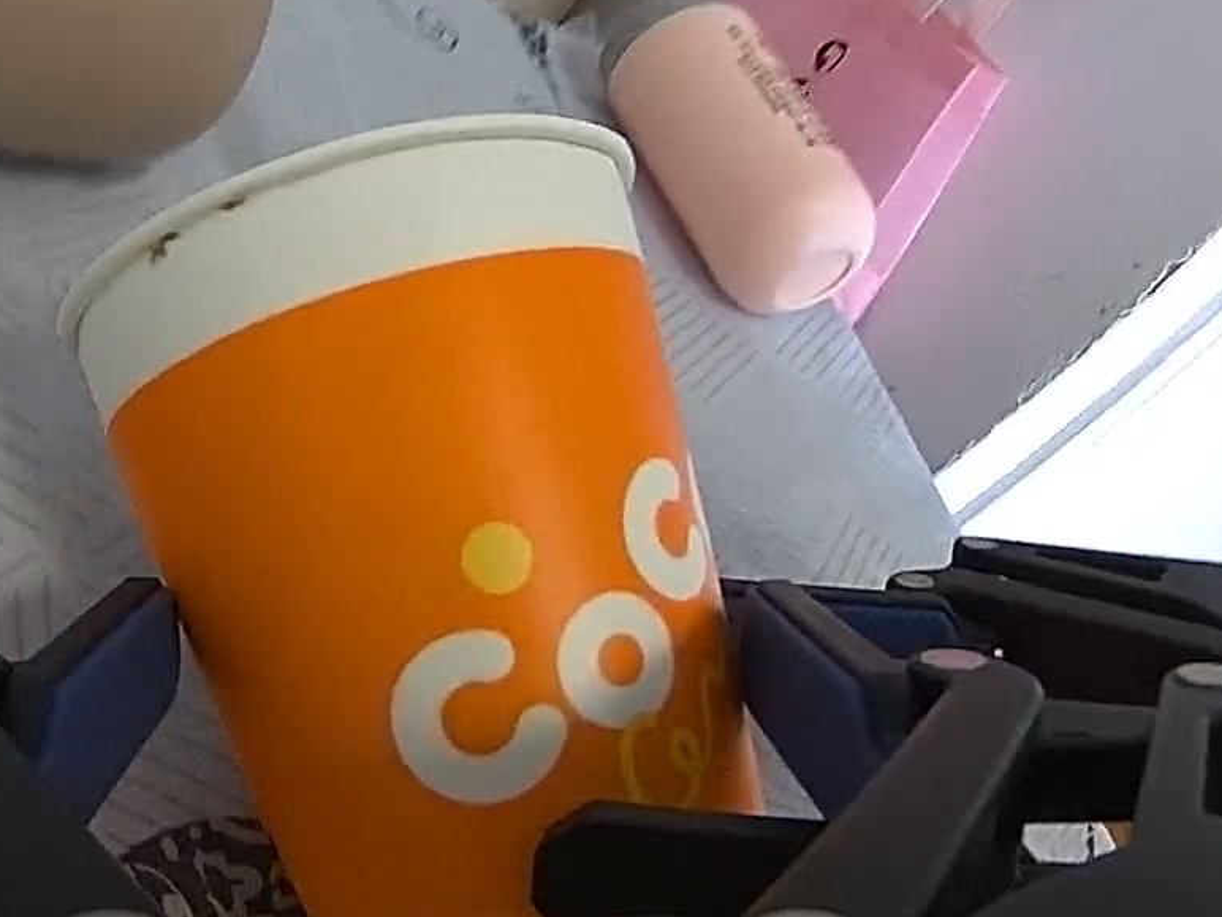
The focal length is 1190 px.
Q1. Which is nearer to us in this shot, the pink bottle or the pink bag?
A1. The pink bottle

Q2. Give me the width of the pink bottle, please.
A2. Approximately 2.3 inches

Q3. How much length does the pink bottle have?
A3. Approximately 4.5 inches

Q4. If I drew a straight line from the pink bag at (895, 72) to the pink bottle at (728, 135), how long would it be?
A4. Approximately 21.1 inches

